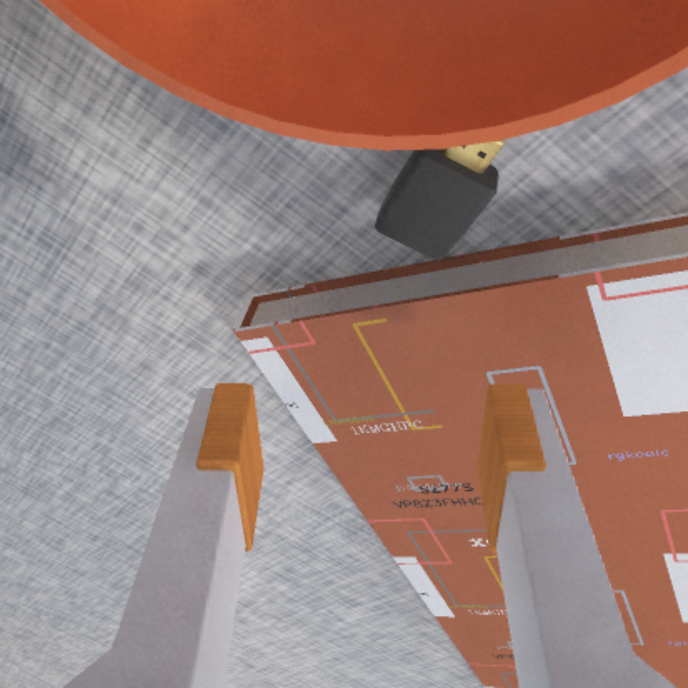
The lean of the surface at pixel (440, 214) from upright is 90°.
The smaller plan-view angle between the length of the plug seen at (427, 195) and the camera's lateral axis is 66°.
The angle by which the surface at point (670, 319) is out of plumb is 90°.
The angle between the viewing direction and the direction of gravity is 49°.
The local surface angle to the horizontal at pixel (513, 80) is 78°.
